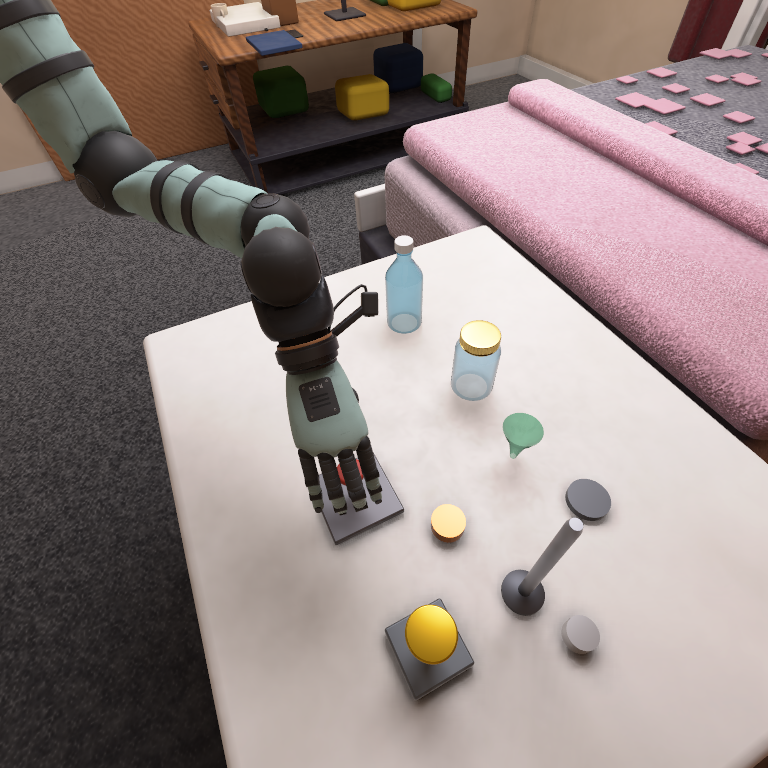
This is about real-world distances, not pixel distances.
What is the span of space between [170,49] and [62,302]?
5.611 ft

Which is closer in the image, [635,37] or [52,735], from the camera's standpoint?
[52,735]

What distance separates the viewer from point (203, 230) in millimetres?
491

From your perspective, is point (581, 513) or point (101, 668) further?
point (101, 668)

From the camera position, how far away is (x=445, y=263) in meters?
1.017

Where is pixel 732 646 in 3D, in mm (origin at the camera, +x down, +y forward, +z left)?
(314, 532, -417)

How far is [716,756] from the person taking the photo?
47.1 centimetres

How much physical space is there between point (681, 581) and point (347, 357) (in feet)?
2.011

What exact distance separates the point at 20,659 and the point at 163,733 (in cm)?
46.4

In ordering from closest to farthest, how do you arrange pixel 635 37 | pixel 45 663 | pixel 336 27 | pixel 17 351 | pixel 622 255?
1. pixel 622 255
2. pixel 45 663
3. pixel 17 351
4. pixel 336 27
5. pixel 635 37

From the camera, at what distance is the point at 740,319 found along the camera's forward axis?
2.852 feet

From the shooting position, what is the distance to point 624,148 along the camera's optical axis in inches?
48.60

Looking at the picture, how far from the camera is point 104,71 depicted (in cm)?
258.6

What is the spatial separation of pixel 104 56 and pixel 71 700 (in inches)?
123.30

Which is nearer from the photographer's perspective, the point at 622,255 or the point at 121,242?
the point at 622,255

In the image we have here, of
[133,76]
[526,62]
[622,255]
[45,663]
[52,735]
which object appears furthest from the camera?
[526,62]

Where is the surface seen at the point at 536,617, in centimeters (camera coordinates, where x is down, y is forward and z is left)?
(29.4, 55.9, -19.2)

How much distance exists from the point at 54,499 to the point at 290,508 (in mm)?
1269

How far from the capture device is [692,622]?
1.801ft

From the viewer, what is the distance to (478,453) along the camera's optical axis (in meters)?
0.708

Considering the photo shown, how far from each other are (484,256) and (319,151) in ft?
7.708

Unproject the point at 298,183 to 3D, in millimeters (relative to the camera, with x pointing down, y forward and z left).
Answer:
(-1201, 2662, 512)

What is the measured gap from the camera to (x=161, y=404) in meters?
0.796
